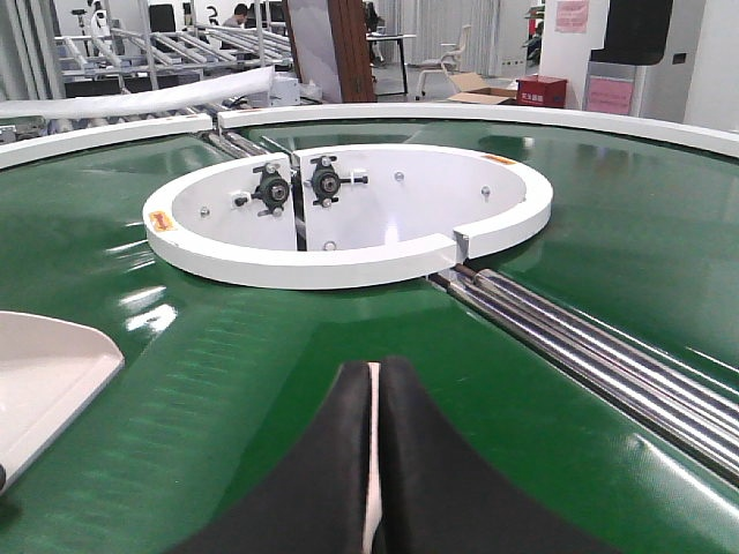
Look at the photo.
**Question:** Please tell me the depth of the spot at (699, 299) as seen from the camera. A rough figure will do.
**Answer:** 0.64 m

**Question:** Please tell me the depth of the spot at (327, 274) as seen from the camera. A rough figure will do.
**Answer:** 0.66 m

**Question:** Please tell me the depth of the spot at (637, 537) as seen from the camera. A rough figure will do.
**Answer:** 0.36 m

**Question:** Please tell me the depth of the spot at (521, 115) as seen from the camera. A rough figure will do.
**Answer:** 1.57 m

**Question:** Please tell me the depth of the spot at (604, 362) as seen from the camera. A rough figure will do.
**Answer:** 0.53 m

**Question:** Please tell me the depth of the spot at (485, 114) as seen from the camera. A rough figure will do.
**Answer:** 1.63 m

